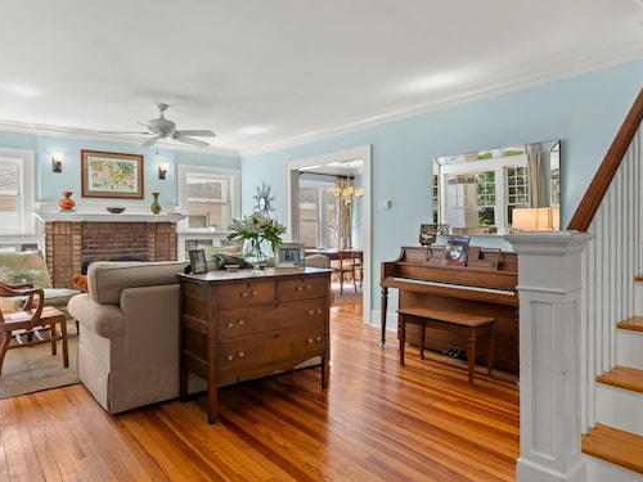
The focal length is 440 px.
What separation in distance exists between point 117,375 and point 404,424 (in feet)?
6.08

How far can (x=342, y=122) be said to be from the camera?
586 cm

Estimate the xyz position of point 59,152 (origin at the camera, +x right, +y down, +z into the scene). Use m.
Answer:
(-3.71, -1.26, 6.25)

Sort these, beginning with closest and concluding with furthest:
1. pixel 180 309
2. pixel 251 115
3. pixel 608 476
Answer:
1. pixel 608 476
2. pixel 180 309
3. pixel 251 115

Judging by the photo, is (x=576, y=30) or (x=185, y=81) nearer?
(x=576, y=30)

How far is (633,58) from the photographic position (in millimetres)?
3392

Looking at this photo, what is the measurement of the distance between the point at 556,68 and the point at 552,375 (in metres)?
3.23

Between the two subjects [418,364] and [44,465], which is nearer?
[44,465]

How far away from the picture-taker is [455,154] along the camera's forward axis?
4.57 metres

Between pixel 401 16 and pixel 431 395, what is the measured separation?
2.65m

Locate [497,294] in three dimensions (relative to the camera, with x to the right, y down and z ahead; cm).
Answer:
(139, 42, 349)

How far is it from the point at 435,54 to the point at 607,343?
2620 mm

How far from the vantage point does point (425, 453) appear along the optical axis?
2385mm

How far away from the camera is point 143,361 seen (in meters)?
2.98

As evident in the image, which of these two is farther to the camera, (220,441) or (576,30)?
(576,30)

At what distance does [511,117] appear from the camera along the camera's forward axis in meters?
4.18

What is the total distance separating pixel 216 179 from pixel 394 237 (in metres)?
4.01

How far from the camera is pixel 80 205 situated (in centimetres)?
644

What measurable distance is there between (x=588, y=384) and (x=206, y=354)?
6.88 ft

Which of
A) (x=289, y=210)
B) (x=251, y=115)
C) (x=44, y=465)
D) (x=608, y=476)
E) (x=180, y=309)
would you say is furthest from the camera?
(x=289, y=210)

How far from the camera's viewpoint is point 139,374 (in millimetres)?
2963

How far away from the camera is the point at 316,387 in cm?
341

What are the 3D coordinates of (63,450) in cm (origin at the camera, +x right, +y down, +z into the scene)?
(-141, 115, 245)
